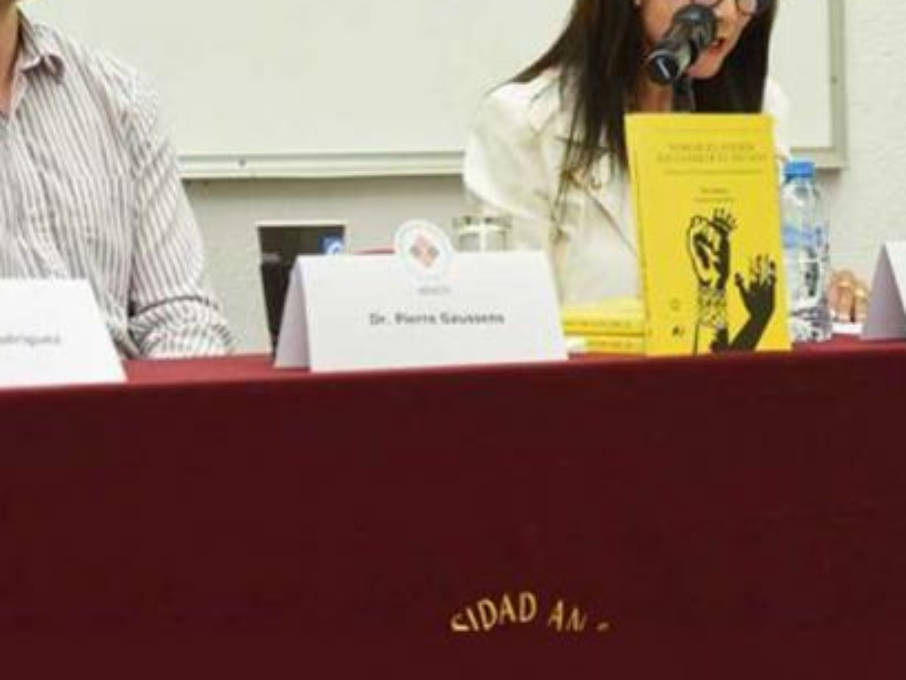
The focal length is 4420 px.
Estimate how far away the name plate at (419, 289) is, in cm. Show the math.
Edge pixels: (284, 305), (556, 291)
Real size across the line of sight ≈ 22.5 cm
Size in pixels = √((556 - 284)² + (305 - 291)²) = 272 px
Distance = focal length · real size / size in pixels = 4420 · 22.5 / 272 = 365.6 cm
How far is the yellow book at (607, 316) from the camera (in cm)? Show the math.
Edge pixels: (561, 317), (642, 315)
Real size across the line of sight ≈ 7.0 cm
Size in pixels = √((642 - 561)² + (317 - 315)²) = 81 px
Distance = focal length · real size / size in pixels = 4420 · 7.0 / 81 = 382.0 cm
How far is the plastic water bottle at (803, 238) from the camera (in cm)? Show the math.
Edge pixels: (798, 157), (814, 343)
Real size across the line of sight ≈ 17.4 cm
Size in pixels = √((814 - 798)² + (343 - 157)²) = 187 px
Distance = focal length · real size / size in pixels = 4420 · 17.4 / 187 = 411.3 cm
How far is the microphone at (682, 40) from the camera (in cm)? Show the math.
Edge pixels: (707, 5), (660, 83)
Real size across the line of sight ≈ 8.3 cm
Size in pixels = √((707 - 660)² + (83 - 5)²) = 91 px
Distance = focal length · real size / size in pixels = 4420 · 8.3 / 91 = 403.1 cm
